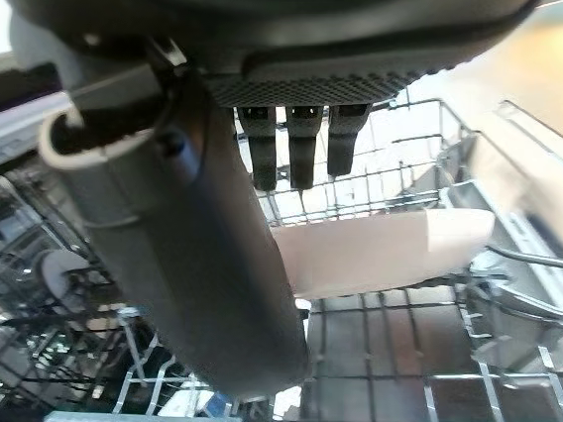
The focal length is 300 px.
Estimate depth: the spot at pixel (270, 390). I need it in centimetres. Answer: 9.0 centimetres
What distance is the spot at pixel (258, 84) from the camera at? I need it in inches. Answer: 2.9 inches
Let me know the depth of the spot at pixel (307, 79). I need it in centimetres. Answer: 7.1 centimetres
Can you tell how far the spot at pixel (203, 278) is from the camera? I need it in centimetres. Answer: 6.3 centimetres
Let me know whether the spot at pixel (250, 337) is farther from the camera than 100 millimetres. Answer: no
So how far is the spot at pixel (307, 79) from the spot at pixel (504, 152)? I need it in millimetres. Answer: 370 millimetres
